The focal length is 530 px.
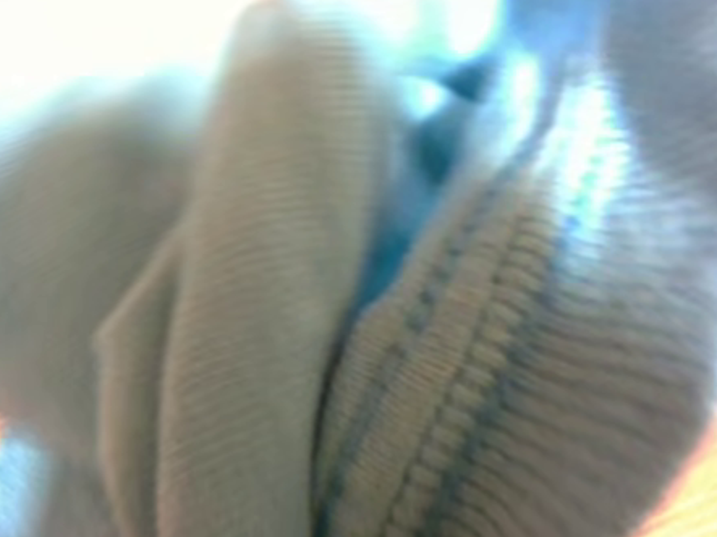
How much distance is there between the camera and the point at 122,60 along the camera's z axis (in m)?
0.187

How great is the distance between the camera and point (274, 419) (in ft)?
0.218

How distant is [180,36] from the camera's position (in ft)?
0.629

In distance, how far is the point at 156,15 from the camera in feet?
0.616

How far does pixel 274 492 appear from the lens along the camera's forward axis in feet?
0.215

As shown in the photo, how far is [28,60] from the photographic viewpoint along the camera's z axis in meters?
0.177

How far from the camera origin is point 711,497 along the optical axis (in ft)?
1.080

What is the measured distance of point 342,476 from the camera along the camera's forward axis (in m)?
0.075

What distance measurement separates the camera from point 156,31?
0.619 feet
